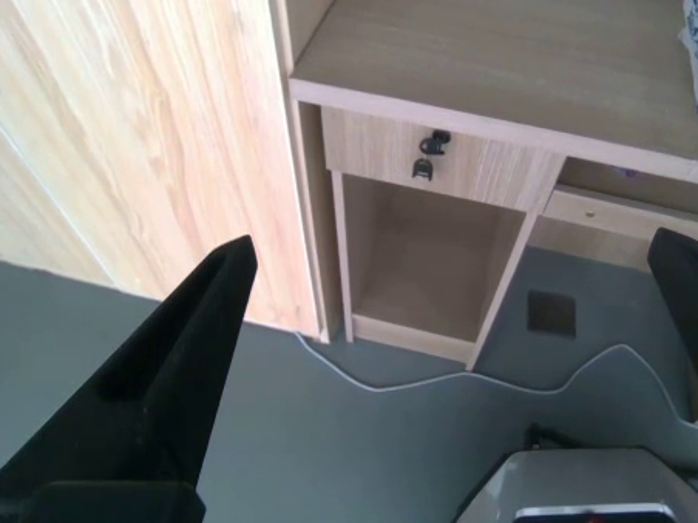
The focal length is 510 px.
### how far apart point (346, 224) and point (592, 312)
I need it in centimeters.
Roughly 71.9 centimeters

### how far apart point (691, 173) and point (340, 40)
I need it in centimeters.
Roughly 42.5 centimeters

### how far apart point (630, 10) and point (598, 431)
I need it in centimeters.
Roughly 80.4 centimeters

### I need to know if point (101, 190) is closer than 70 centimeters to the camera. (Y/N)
N

